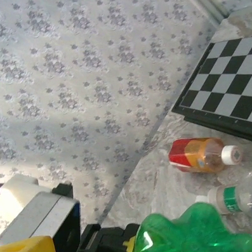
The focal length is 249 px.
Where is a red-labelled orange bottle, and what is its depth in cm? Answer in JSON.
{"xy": [200, 154], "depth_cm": 40.2}
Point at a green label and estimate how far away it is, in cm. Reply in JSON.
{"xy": [231, 199], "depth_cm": 32.9}
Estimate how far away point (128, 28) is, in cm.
60.4
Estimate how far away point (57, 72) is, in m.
0.567
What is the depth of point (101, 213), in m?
0.721
